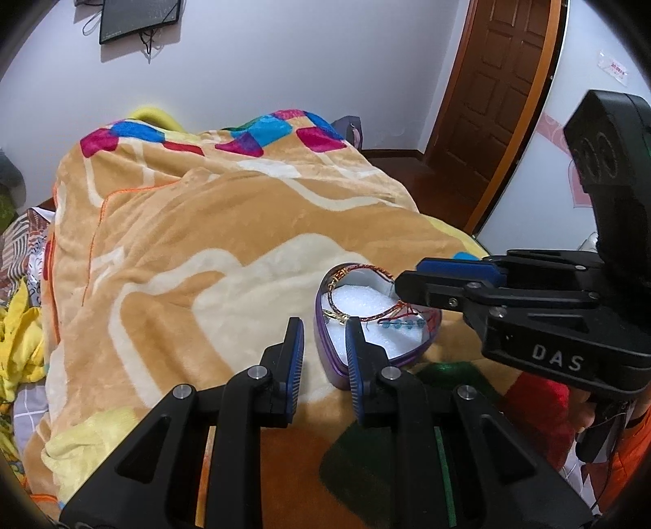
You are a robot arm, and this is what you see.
Input: Straight-line distance, the wooden door @ (x=501, y=102) to pixel (x=462, y=161)? Tell me briefly.
Output: Around 59.8 cm, point to point.
Input: how far away is the purple heart-shaped tin @ (x=332, y=368) from the camera in this shot
Tell me briefly.
Output: Roughly 15.3 cm from the viewpoint.
Input: How far away does the wooden door @ (x=501, y=102) sit from the point where this was shot? Tell me briefly.
Output: The depth is 112.5 cm.
